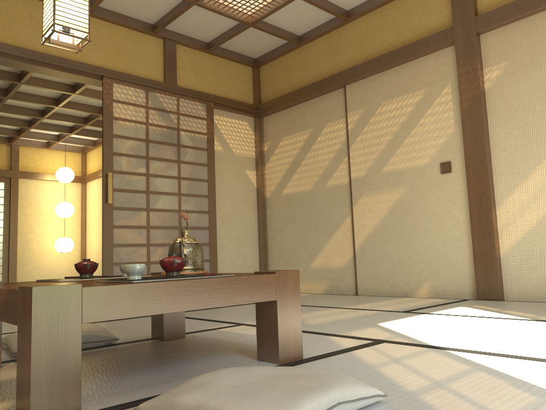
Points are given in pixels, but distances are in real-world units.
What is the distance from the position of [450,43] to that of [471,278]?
2.05 m

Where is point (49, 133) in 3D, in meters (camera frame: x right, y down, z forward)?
(-4.42, -1.41, 9.37)

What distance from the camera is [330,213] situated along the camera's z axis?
5.21 meters

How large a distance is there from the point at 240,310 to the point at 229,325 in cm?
85

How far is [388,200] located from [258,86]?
2.49 metres

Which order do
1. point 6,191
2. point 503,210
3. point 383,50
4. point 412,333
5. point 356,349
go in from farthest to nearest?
point 6,191, point 383,50, point 503,210, point 412,333, point 356,349

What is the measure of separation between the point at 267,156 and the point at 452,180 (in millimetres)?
2525

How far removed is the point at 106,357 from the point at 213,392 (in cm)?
110

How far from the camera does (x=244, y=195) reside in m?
5.86

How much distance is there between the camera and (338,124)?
5.19m

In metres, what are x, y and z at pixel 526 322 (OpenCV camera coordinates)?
(1.39, 0.64, 2.58)

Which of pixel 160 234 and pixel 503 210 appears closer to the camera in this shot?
pixel 503 210

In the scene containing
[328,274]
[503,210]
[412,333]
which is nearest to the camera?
[412,333]

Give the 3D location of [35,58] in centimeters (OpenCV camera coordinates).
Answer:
(-212, -131, 424)

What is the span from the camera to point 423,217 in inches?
171

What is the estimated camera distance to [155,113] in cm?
503

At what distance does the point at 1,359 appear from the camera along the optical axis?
2.11 meters

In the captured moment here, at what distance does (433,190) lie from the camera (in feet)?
14.1

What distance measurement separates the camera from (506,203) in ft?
12.5

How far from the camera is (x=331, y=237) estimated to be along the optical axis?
204 inches

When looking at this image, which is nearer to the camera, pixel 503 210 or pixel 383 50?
pixel 503 210

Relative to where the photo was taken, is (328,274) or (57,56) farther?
(328,274)

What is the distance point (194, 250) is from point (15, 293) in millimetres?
938
